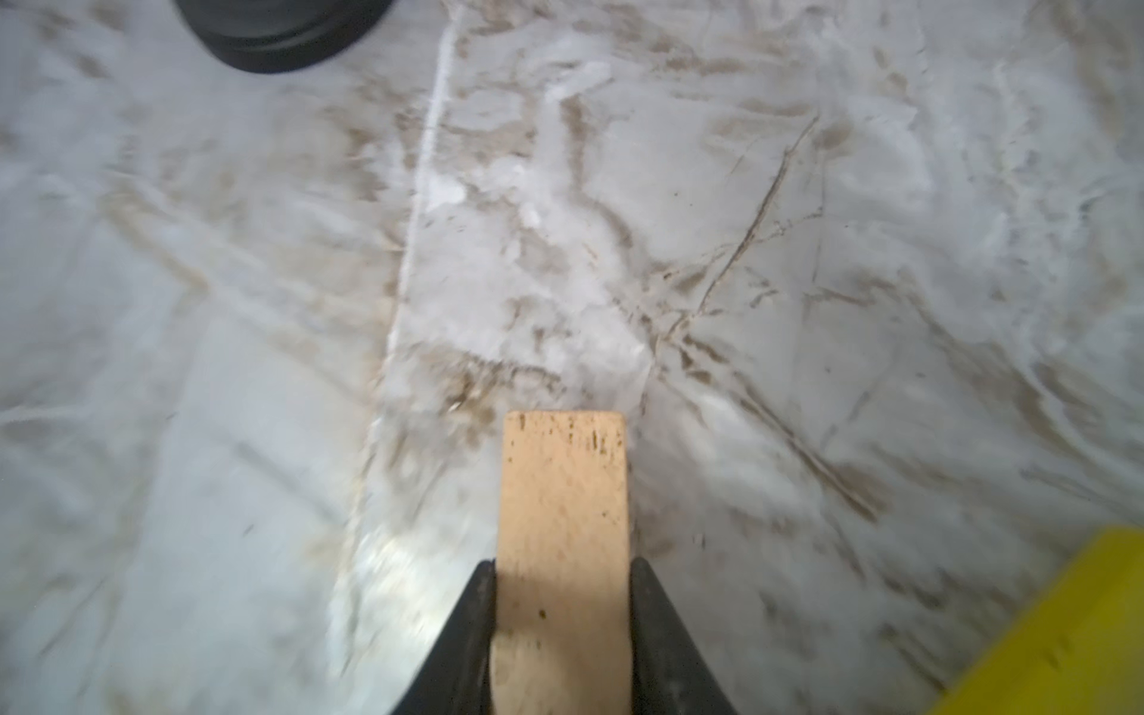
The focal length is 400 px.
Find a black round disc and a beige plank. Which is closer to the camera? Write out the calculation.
Black round disc: at (264, 36), depth ~ 17.6 cm
Beige plank: at (562, 642), depth ~ 8.2 cm
Comparison: 8.2 < 17.6
Answer: beige plank
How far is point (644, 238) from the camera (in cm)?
15.2
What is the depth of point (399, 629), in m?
0.129
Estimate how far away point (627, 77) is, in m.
0.169
